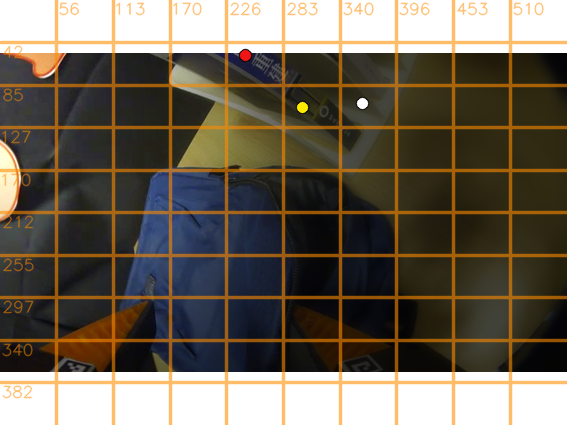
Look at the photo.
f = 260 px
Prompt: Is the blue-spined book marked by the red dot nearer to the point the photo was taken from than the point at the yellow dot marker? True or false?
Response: True

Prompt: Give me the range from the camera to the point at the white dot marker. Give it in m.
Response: Estimated at 0.267m.

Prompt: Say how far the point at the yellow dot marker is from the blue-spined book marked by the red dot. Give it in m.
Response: Straight line: 0.084m.

